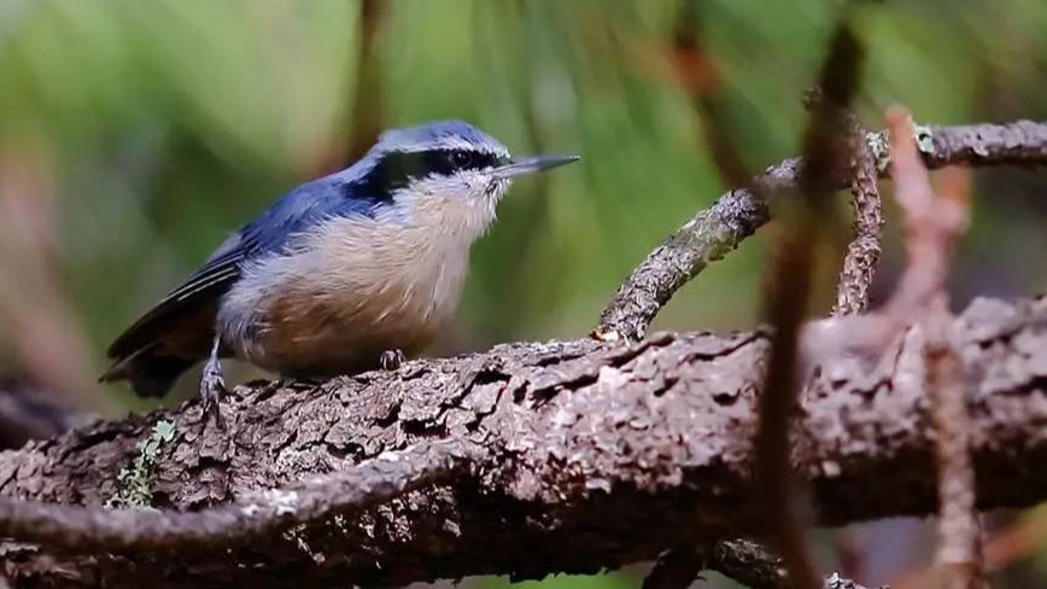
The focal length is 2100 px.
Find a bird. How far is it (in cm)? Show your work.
Pixel: (335, 268)
Edge pixels: (104, 380), (578, 156)
Span in pixels = sqrt((578 - 104)**2 + (380 - 156)**2) = 524 px
Real span ~ 12.9 cm
Distance from the camera = focal length * real span / span in pixels = 2100 * 12.9 / 524 = 51.7 cm
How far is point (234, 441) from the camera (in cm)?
42.3
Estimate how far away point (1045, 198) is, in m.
0.67
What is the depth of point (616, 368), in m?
0.37
